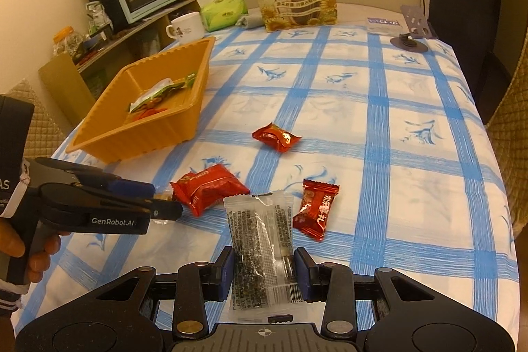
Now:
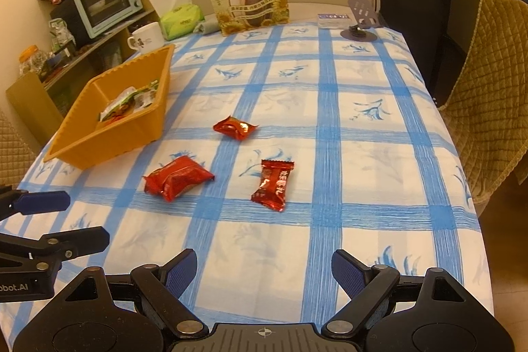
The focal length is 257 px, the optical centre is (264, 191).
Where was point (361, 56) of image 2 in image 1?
[413, 68]
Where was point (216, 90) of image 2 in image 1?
[258, 91]
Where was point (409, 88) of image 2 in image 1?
[461, 111]
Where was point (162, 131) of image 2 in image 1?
[196, 131]
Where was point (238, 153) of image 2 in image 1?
[277, 166]
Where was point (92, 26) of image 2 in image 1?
[131, 11]
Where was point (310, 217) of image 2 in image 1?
[350, 252]
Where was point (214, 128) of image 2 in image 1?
[254, 135]
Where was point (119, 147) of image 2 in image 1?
[148, 144]
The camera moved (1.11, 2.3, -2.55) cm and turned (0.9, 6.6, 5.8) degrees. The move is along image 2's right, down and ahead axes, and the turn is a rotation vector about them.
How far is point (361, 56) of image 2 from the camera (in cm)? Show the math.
In image 1: (413, 68)
Lens distortion: too large to triangulate
Depth ≈ 40.9 cm
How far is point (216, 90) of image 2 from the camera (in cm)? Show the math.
In image 1: (258, 91)
Lens distortion: too large to triangulate
Depth ≈ 39.5 cm
